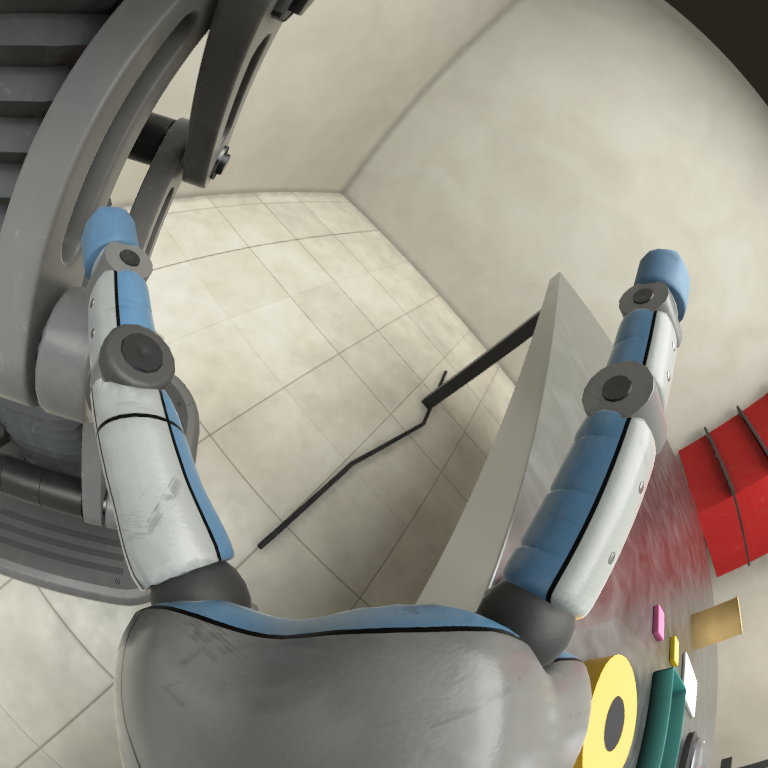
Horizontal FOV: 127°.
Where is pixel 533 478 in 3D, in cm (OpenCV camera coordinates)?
(10.0, 6.3, 21.0)

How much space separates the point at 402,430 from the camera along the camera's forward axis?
1282 millimetres

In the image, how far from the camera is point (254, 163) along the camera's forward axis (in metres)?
1.33

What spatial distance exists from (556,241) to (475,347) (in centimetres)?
80.9

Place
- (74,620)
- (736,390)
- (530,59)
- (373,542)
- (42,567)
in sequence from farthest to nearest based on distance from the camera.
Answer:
(736,390) → (530,59) → (373,542) → (74,620) → (42,567)

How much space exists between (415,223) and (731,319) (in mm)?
2054

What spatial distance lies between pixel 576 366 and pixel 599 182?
1.66 m

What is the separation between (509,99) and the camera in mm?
1384

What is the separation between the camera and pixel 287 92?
1054 mm

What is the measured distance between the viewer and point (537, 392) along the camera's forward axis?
31.1 cm

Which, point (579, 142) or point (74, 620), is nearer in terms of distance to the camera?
point (74, 620)

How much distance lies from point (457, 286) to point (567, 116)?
4.137 feet

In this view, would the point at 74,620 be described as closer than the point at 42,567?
No

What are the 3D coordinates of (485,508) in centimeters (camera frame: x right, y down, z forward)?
(6.5, 8.0, 20.6)

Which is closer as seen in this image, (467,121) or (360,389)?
(360,389)

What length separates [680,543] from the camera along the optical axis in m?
0.48

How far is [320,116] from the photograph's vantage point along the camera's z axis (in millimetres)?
1323

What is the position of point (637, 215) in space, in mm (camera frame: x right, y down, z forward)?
(1359, -903, 1347)

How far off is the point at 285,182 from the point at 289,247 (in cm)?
53.4

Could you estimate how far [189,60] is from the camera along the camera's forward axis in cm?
63.1

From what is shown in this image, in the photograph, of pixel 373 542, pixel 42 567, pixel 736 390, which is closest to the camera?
pixel 42 567

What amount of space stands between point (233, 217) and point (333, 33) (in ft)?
3.06

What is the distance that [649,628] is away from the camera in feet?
0.73
